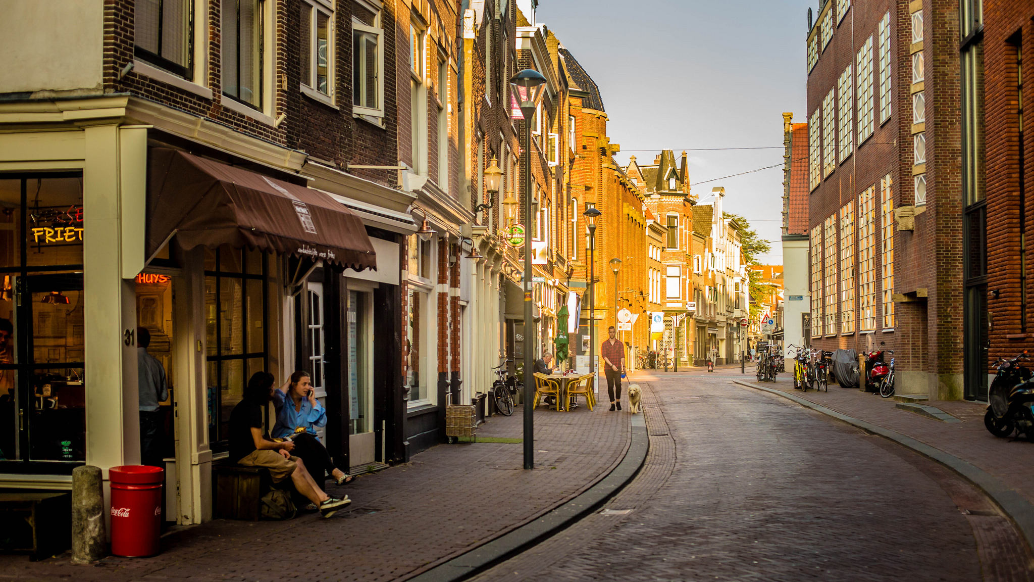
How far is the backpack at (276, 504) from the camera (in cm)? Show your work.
Edges: (260, 510), (296, 510)
True size ≈ 32.7 cm
Apparent size = 296 - 260 = 36 px
Focal length ≈ 1000 px
Depth = focal length * true size / apparent size = 1000 * 32.7 / 36 = 908.3 cm
